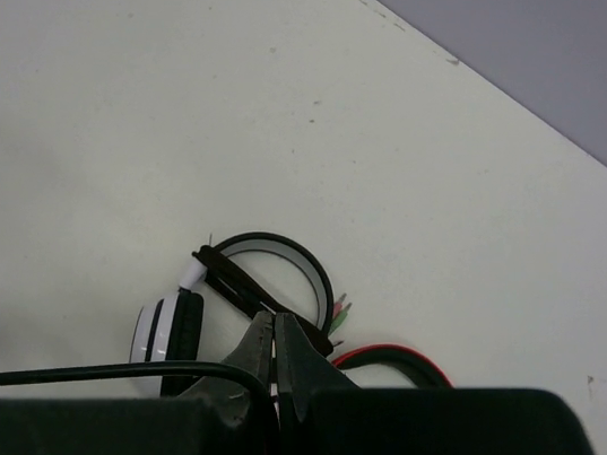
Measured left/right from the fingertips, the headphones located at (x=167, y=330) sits 8 cm to the left.
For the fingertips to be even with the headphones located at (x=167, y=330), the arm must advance 10 cm.
